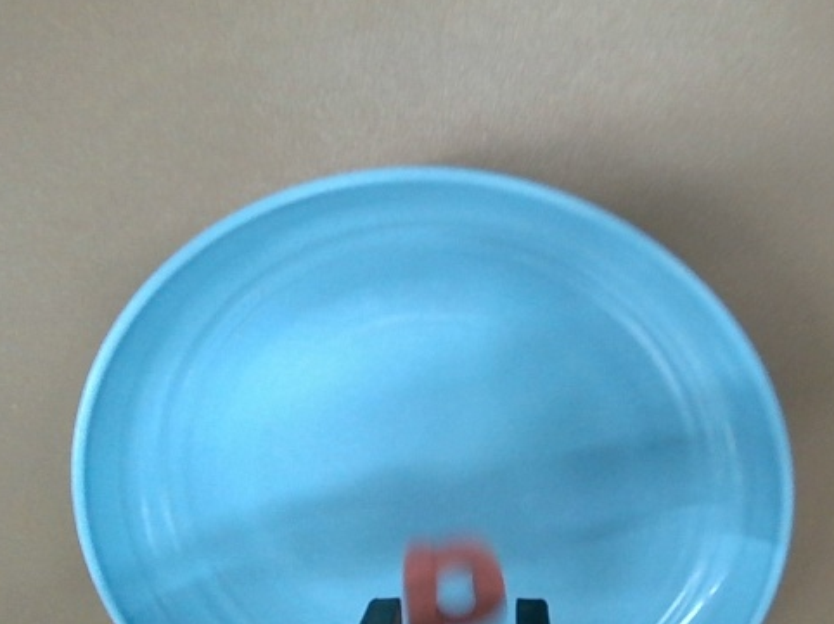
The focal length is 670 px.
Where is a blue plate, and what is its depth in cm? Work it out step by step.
Location: (386, 358)
Opposite edges: (74, 443), (783, 433)
Apparent span = sqrt((783 - 74)**2 + (443 - 433)**2) = 709 px
Real span ~ 18.6 cm
Depth = focal length * real span / apparent span = 670 * 18.6 / 709 = 17.6 cm
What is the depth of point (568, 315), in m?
0.183
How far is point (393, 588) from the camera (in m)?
0.212
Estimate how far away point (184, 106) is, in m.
0.175
